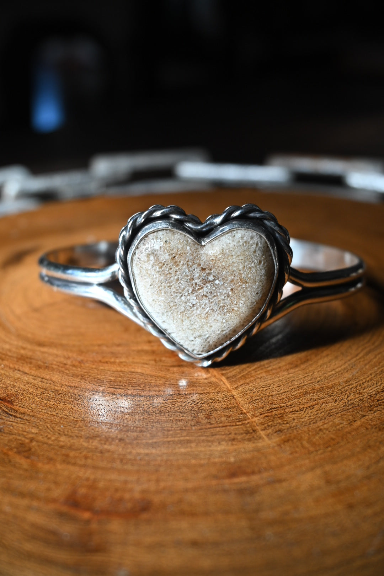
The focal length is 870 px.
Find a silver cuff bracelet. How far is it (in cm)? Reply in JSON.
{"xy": [204, 275], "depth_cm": 14.8}
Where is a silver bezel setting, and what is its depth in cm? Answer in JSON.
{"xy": [199, 235], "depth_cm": 14.8}
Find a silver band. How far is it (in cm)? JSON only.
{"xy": [299, 289], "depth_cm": 16.2}
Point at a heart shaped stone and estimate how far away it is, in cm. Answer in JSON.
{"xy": [203, 284], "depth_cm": 14.9}
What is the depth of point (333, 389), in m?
0.15
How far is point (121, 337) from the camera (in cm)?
16.9
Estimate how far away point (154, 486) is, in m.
0.13
